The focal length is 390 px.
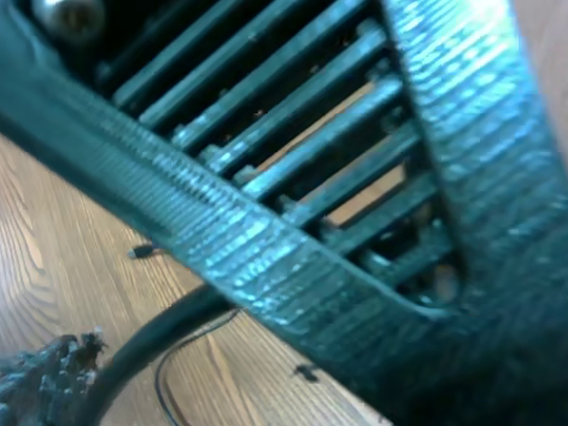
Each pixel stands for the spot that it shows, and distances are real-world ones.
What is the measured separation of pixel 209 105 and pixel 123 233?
623 mm

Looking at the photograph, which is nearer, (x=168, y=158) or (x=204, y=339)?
(x=168, y=158)

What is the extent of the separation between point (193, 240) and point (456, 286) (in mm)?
24

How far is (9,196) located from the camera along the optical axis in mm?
657

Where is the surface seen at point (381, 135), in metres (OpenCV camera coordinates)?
(0.009, -0.007, 0.039)

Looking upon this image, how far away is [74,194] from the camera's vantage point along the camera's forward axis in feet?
2.19

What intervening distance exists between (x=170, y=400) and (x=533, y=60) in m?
0.54

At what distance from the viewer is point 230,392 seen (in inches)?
17.65

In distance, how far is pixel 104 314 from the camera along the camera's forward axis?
0.51 metres

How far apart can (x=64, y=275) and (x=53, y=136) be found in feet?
1.96

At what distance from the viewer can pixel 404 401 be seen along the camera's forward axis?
0.04m

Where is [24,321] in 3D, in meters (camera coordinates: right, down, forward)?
(-0.349, 0.146, 0.492)

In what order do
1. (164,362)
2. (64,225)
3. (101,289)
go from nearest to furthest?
(164,362) < (101,289) < (64,225)

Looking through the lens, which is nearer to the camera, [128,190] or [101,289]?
[128,190]

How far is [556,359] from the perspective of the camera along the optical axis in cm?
3.3

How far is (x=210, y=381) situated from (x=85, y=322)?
0.626ft

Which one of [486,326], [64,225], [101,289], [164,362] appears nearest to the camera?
[486,326]

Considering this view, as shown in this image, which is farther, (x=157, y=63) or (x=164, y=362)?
(x=164, y=362)

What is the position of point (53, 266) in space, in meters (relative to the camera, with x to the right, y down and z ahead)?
(-0.348, 0.080, 0.557)

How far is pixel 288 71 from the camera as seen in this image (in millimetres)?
41

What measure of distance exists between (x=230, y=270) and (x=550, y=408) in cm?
2.8

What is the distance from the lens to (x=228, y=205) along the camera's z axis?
0.127ft

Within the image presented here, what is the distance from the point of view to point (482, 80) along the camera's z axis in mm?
36
